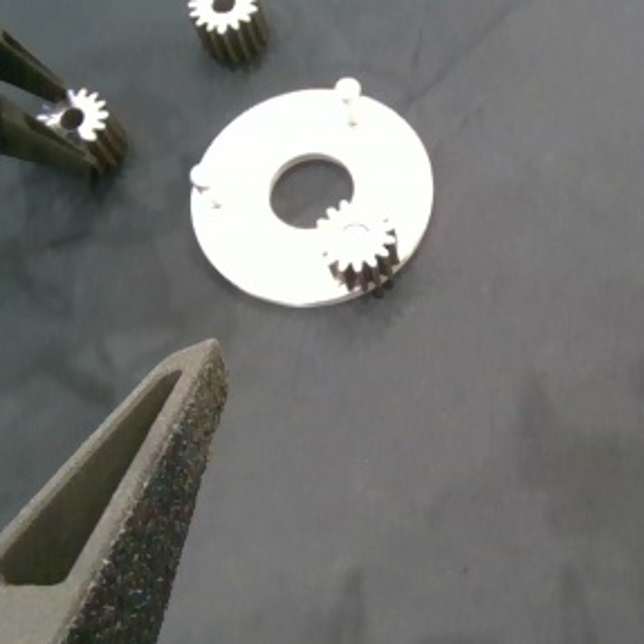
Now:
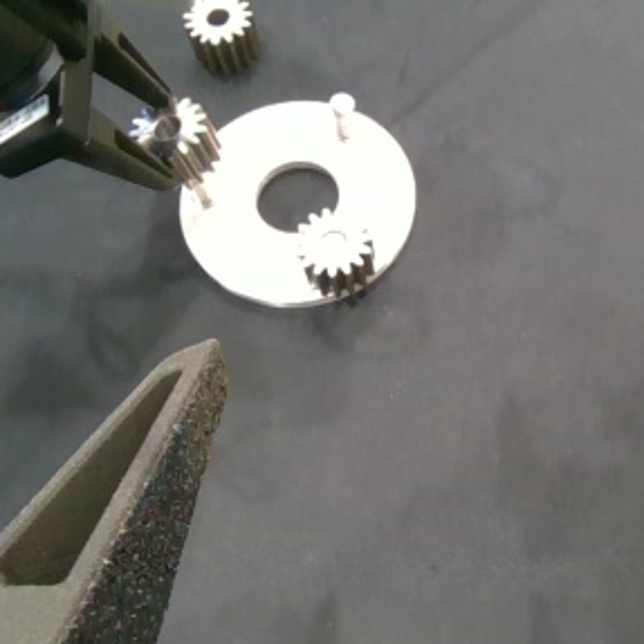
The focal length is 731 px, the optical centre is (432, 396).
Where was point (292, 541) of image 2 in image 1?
[320, 545]
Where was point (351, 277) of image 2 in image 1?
[376, 269]
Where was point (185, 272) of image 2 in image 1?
[198, 274]
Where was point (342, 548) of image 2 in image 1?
[370, 551]
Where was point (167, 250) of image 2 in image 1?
[178, 252]
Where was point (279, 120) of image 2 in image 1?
[288, 109]
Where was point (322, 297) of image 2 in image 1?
[346, 293]
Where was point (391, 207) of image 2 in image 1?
[408, 196]
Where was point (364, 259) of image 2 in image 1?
[388, 249]
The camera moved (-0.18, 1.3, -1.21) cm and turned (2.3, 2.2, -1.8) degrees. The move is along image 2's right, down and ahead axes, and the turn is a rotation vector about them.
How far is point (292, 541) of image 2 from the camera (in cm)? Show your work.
In image 1: (320, 545)
Lens distortion: small
Without the rotation = (320, 545) rotated by (-2.3, -2.2, 1.8) degrees = (285, 573)
Disparity in y = 573 - 541 = 32 px
Pixels from centre = 573 - 396 = 177 px
Depth = (focal length * move down - pixels from centre * move ahead) / disparity = (731 * 1.3 - 177 * (-1.21)) / 32 = (950.3 - (-214.17)) / 32 = 1164.47 / 32 = 36.4 cm
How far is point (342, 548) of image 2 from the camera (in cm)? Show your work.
In image 1: (370, 551)
Lens distortion: small
Without the rotation = (370, 551) rotated by (-2.3, -2.2, 1.8) degrees = (336, 580)
Disparity in y = 580 - 548 = 32 px
Pixels from centre = 580 - 396 = 184 px
Depth = (focal length * move down - pixels from centre * move ahead) / disparity = (731 * 1.3 - 184 * (-1.21)) / 32 = (950.3 - (-222.64)) / 32 = 1172.94 / 32 = 36.7 cm
